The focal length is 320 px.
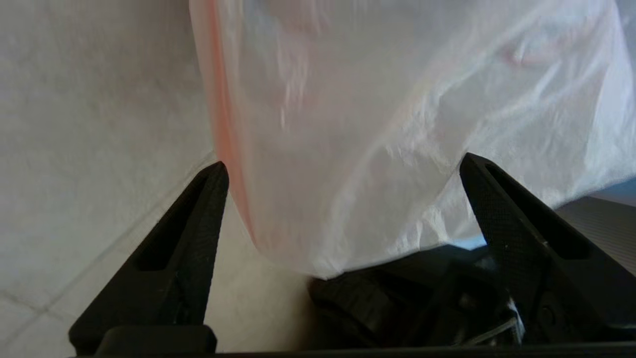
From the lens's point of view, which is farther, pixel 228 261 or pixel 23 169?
pixel 228 261

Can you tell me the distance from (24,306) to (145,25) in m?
0.256

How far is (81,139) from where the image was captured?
265 millimetres

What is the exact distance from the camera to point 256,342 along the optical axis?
18.88 inches

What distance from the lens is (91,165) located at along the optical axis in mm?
274

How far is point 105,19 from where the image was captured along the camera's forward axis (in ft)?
0.863

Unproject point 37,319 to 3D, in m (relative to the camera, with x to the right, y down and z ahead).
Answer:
(-0.236, 0.115, 0.269)

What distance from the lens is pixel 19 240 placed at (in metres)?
0.249

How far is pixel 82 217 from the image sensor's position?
27.8 centimetres

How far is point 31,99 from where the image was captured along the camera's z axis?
23.8 cm

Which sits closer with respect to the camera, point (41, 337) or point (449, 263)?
point (41, 337)

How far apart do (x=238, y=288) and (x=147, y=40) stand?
0.308 meters

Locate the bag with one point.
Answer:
[372,125]

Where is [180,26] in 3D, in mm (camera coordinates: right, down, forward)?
(-131, -149, 306)

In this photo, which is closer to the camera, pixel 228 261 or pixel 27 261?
pixel 27 261

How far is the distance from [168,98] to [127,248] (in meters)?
0.151

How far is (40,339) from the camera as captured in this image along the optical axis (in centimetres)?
27.4

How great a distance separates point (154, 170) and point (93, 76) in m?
0.094
